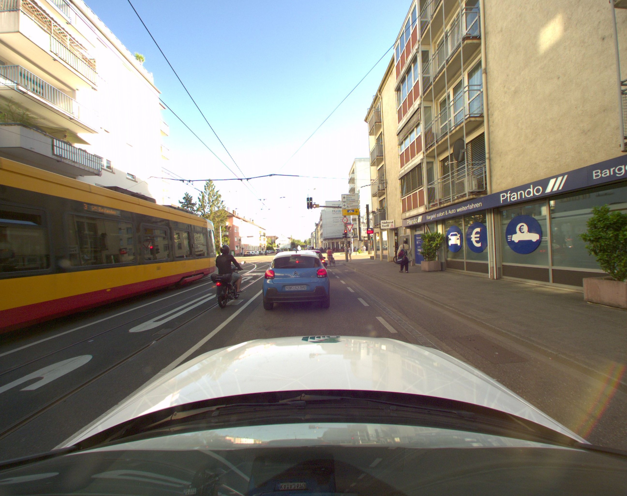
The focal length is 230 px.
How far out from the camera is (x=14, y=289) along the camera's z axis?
4095 millimetres

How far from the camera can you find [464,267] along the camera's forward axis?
10.0 metres

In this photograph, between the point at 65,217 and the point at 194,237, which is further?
the point at 194,237

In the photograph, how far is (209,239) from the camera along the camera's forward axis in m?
12.8

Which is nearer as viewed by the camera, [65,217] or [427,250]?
[65,217]

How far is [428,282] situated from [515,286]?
243 centimetres

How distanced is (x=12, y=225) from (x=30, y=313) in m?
1.61

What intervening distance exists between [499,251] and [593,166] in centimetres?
372

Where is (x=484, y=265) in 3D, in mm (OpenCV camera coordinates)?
(6266, 695, 8845)

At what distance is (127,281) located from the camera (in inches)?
265

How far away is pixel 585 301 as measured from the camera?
4875 millimetres

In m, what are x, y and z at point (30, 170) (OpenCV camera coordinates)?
(-5.47, -1.42, 4.46)

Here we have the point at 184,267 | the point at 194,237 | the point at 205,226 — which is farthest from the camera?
the point at 205,226

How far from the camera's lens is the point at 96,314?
6122 millimetres

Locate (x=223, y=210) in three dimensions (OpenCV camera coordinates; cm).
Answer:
(-2480, -932, 6141)

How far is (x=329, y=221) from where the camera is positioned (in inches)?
2918

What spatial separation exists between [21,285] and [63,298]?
0.82 metres

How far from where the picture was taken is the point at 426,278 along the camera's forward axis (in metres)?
9.18

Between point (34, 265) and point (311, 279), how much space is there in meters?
5.49

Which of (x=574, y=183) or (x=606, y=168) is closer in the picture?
(x=606, y=168)

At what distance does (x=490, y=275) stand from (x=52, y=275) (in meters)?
12.1

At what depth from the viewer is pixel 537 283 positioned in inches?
268

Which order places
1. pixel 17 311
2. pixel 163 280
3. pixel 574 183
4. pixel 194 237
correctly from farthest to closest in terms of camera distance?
pixel 194 237 > pixel 163 280 > pixel 574 183 > pixel 17 311
